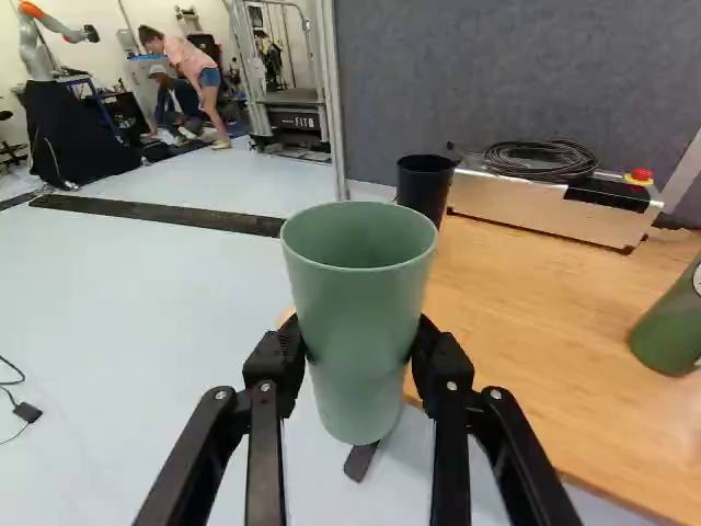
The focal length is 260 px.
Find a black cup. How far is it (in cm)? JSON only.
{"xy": [423, 193], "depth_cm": 39.2}
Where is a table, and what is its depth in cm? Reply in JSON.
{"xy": [525, 297], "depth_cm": 40.3}
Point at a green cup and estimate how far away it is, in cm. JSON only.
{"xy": [359, 328], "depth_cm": 11.9}
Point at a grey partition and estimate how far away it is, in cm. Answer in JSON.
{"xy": [494, 87], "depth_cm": 58.9}
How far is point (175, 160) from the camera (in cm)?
342.1
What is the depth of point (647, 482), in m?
0.223
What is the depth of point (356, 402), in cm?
15.8
